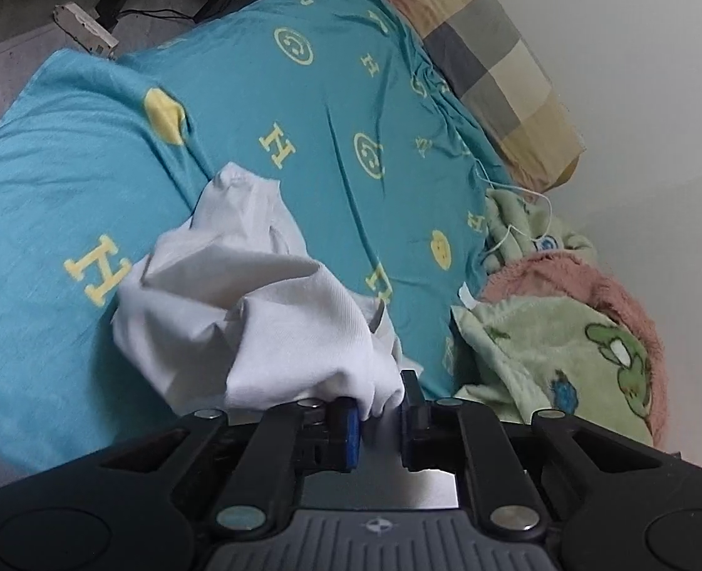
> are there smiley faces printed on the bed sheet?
yes, there are yellow smiley faces on it.
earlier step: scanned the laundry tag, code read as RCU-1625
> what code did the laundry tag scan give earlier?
RCU-1625
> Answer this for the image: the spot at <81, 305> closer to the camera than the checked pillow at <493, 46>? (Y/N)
Y
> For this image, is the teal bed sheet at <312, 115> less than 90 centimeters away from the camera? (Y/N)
Y
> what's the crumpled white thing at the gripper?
it's a piece of white fabric, maybe a garment.
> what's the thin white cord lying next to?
it's next to the green and pink fuzzy fabric at the side of the bed.
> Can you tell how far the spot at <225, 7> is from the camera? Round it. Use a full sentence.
The distance from the camera to the spot at <225, 7> comes out to 111 centimeters.
